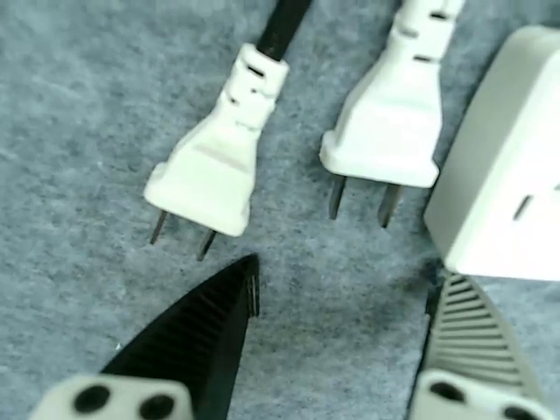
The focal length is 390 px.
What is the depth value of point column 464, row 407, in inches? 2.7 inches
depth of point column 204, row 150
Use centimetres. 8.3 centimetres
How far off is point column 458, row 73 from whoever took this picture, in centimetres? 8.0 centimetres
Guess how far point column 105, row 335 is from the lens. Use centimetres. 14.0 centimetres
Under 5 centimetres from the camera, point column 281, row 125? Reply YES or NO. NO
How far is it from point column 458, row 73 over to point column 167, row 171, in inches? 2.5 inches
